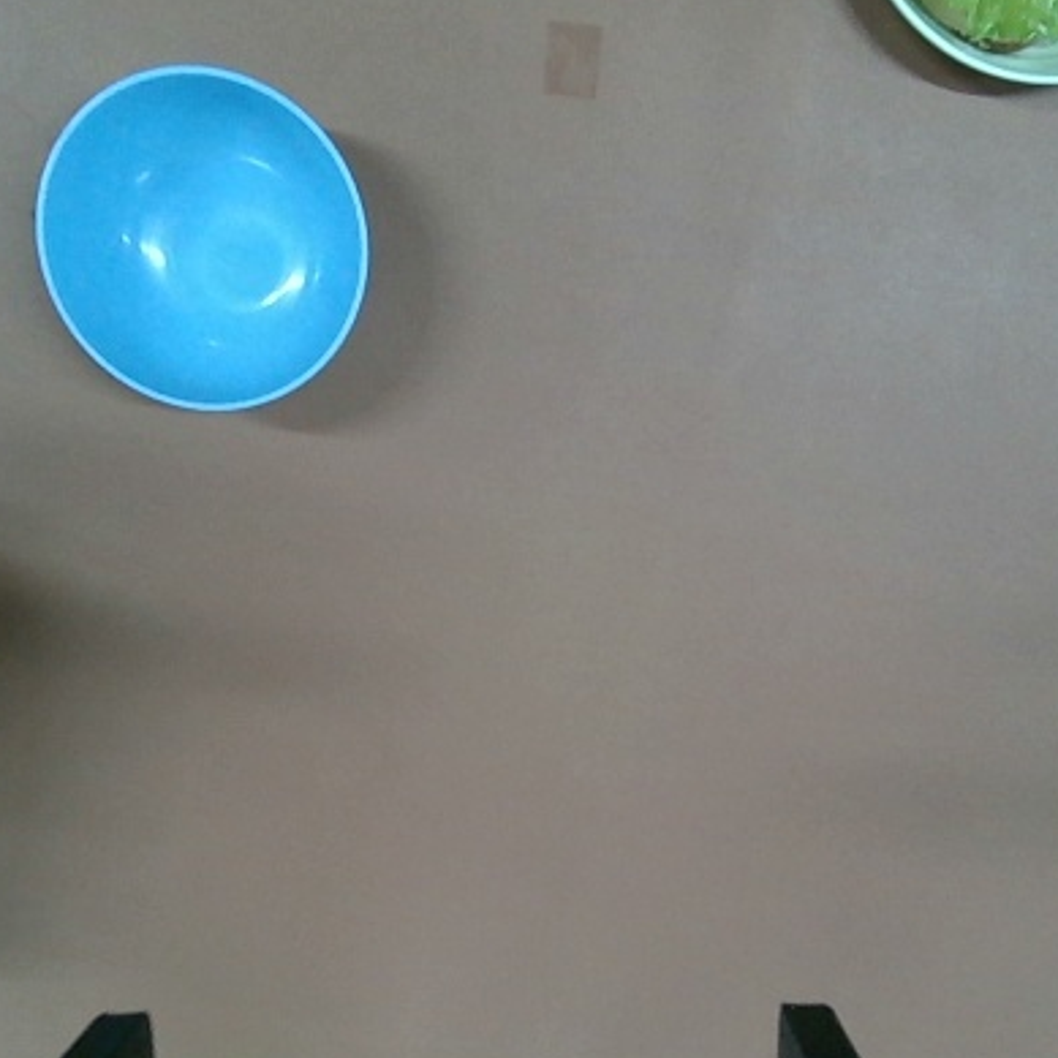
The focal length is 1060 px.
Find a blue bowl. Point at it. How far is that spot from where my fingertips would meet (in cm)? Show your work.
Where the fingertips would meet: pixel (472, 1027), depth ≈ 16.4 cm
Blue bowl: pixel (199, 221), depth ≈ 46.7 cm
Forward = object depth - fingertip depth = 46.7 - 16.4 = 30.3 cm
Right of the fingertips ≈ -14.1 cm
Down from the fingertips ≈ -24.4 cm
Total distance = sqrt(forward^2 + right^2 + down^2) = sqrt(30.3^2 + (-14.1)^2 + (-24.4)^2) = 41.4 cm
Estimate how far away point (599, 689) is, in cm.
55.3
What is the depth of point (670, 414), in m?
0.51
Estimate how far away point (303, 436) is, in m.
0.51
